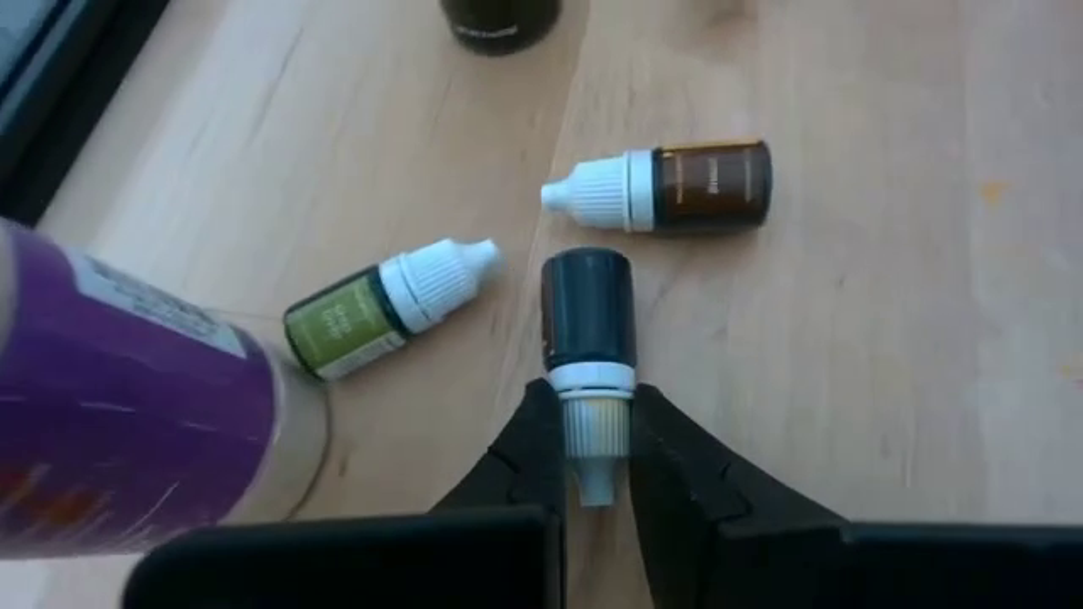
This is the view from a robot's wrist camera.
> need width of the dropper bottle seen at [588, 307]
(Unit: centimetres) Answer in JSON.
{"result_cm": 1.6}
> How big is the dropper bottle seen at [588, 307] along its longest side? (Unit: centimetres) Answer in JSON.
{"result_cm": 4.8}
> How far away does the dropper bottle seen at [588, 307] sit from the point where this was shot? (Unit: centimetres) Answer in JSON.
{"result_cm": 10.2}
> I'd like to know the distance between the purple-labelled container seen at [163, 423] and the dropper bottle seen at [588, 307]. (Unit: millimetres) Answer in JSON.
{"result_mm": 70}
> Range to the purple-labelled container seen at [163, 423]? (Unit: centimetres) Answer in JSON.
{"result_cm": 8.1}
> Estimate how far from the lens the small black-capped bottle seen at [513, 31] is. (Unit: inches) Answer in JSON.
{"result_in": 5.9}
